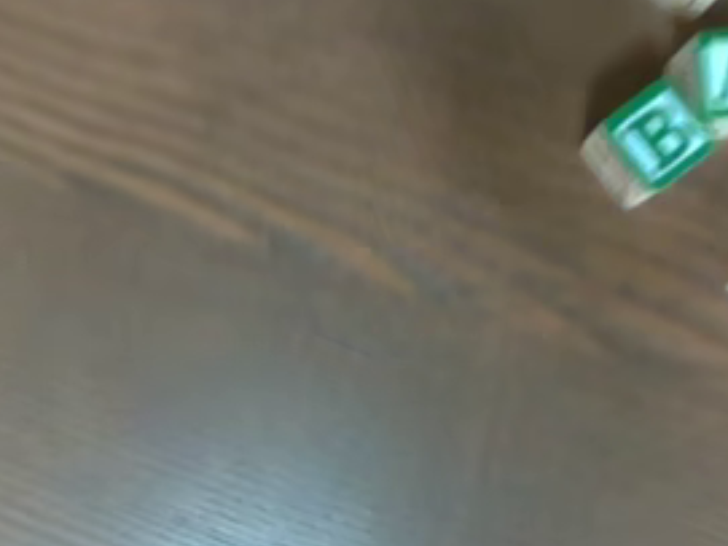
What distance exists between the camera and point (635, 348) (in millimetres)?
321

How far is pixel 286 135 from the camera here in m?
0.331

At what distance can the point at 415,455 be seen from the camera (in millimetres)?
320

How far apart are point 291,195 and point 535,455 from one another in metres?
0.133

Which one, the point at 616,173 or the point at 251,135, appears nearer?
the point at 616,173

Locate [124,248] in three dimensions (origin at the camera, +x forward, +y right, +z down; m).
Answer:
(0.330, -0.090, -0.009)

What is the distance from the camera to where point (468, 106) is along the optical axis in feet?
1.084

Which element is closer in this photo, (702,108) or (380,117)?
(702,108)

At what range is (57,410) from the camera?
1.067ft

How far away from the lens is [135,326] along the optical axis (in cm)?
32.7

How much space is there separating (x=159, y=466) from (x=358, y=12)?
7.33 inches

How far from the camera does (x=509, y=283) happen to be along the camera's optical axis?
0.324 metres

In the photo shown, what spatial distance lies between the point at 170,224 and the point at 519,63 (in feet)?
0.475

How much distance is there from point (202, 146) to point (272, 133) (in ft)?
0.088

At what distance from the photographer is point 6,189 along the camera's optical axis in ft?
1.092

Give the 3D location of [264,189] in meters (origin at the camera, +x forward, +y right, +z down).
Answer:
(0.330, -0.037, -0.031)

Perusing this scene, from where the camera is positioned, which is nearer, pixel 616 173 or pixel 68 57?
pixel 616 173

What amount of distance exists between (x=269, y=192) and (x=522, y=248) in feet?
0.317

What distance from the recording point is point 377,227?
328mm

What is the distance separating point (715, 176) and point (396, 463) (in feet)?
0.526

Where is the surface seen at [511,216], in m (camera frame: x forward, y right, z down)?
(0.326, 0.055, -0.021)
